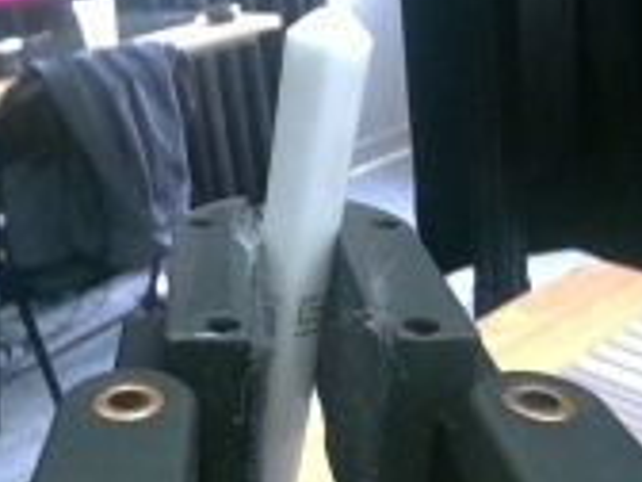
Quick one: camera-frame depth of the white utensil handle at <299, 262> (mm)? roughly 97 millimetres
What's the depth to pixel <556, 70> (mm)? roughly 1673 millimetres
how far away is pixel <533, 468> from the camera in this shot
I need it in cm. roughly 6.6 centimetres
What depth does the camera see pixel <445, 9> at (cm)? roughly 155.1 centimetres
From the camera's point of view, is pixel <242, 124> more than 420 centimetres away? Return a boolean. false
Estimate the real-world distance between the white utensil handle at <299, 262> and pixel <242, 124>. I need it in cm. roughly 245.9 centimetres
